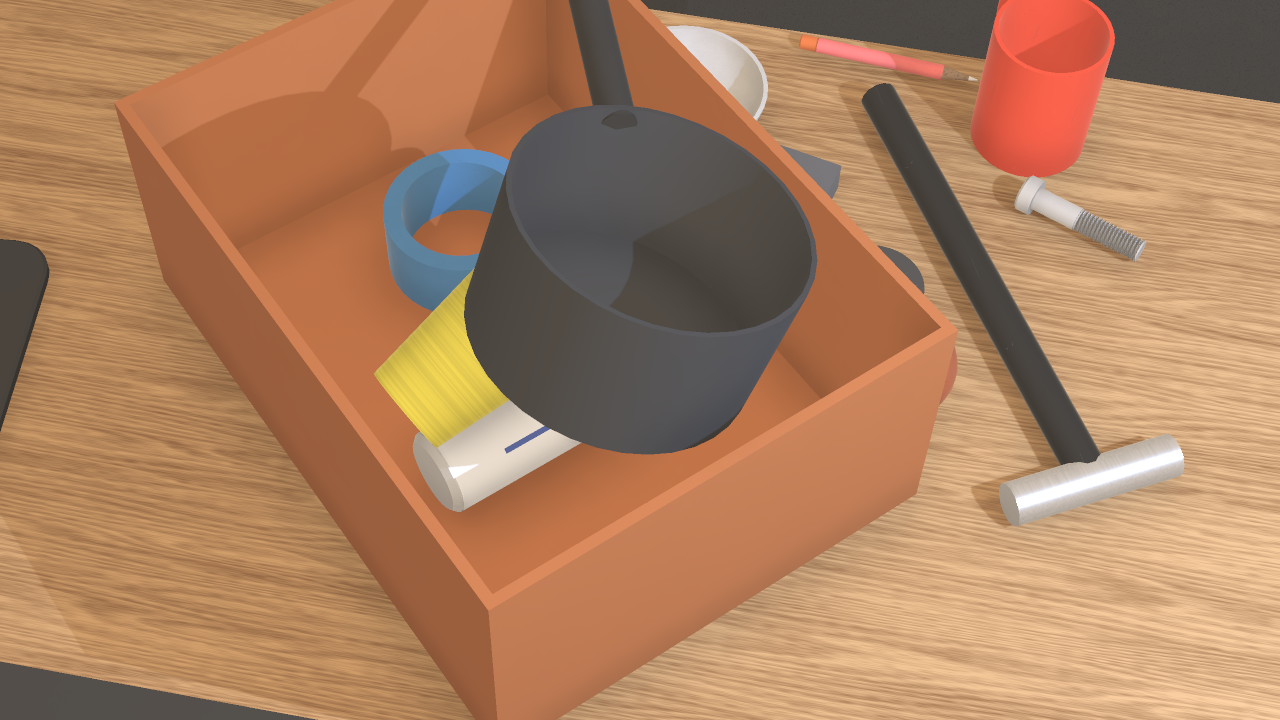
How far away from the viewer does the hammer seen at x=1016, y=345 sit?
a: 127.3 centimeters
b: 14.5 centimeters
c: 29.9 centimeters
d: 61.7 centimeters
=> a: 127.3 centimeters
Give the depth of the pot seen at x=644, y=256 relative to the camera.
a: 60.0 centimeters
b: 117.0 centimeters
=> b: 117.0 centimeters
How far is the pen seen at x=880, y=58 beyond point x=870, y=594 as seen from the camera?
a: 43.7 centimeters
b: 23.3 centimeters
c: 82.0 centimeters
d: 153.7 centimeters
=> b: 23.3 centimeters
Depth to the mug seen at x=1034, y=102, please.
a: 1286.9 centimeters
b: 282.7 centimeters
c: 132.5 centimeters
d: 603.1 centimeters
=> c: 132.5 centimeters
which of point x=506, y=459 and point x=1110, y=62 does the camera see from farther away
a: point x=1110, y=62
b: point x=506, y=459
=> a: point x=1110, y=62
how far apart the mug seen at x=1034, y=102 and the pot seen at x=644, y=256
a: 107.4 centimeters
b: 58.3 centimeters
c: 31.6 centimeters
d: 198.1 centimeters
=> c: 31.6 centimeters
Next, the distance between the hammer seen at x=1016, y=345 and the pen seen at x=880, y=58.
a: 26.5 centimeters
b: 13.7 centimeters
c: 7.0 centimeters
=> a: 26.5 centimeters
